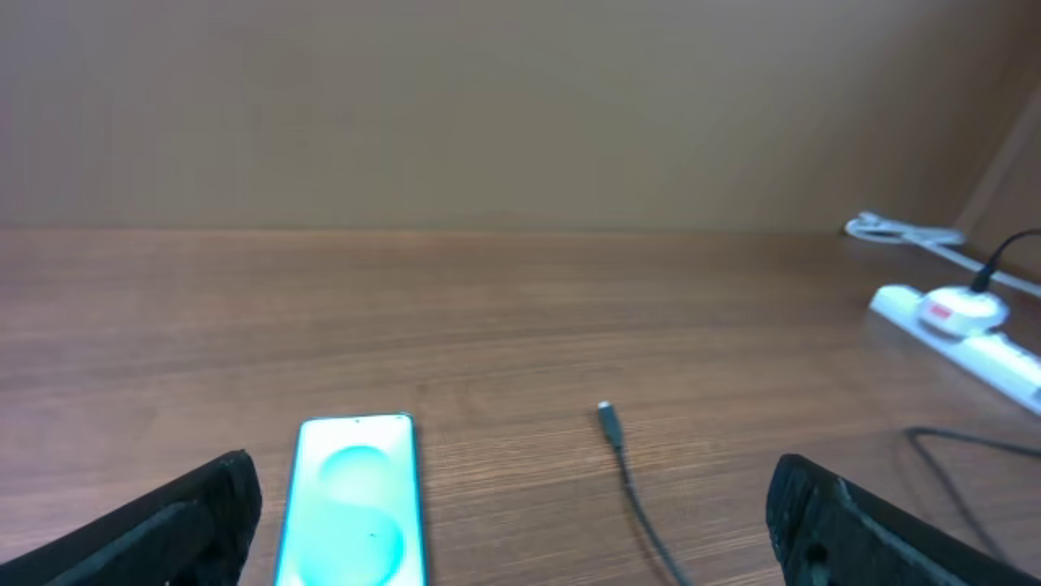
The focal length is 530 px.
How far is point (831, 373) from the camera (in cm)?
47.2
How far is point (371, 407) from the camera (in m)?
0.356
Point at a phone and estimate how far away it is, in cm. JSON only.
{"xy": [352, 531], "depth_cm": 26.7}
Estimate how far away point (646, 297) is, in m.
0.553
